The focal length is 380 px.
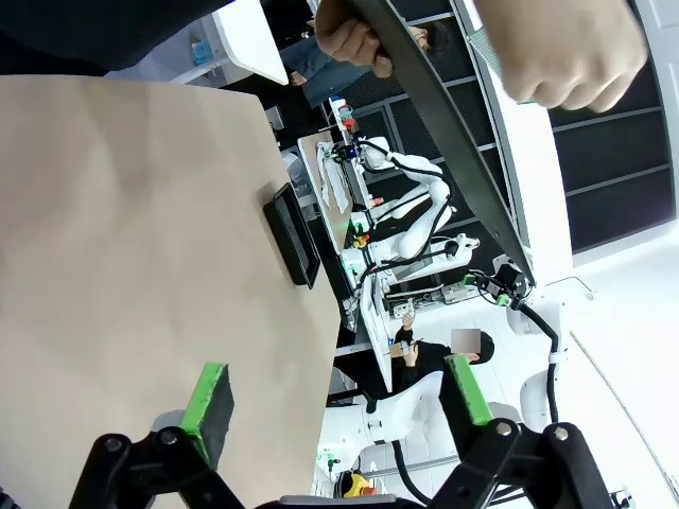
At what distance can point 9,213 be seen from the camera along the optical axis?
186 millimetres

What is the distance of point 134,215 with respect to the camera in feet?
1.066

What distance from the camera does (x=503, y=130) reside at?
379.4 cm

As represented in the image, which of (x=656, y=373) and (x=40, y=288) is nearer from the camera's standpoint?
(x=40, y=288)

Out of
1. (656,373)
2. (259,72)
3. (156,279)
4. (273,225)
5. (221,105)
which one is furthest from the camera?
(656,373)

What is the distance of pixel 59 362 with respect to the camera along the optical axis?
0.202 meters

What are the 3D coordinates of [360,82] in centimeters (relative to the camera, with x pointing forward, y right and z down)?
(432.6, 25.8, -215.6)

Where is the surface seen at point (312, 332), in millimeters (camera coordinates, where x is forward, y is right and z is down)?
(736, -51, 140)

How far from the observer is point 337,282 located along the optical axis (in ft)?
6.530

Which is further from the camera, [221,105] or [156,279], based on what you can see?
[221,105]

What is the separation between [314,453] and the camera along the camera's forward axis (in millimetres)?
561

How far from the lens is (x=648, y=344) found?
293.5cm

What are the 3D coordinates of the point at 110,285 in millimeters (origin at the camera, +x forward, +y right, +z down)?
(273, -184, 21)

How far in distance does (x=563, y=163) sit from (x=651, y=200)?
1.473 meters

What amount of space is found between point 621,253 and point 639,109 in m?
1.831

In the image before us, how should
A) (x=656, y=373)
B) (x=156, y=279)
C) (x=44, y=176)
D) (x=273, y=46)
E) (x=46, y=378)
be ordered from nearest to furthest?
(x=46, y=378) → (x=44, y=176) → (x=156, y=279) → (x=273, y=46) → (x=656, y=373)

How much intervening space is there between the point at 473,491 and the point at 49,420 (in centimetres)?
24.0

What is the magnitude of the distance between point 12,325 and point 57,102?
0.189 metres

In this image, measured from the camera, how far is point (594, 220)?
3.946 metres

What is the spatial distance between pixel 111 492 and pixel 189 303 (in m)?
0.322

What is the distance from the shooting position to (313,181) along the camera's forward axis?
1.758 metres

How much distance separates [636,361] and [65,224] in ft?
13.859

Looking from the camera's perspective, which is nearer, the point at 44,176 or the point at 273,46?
the point at 44,176
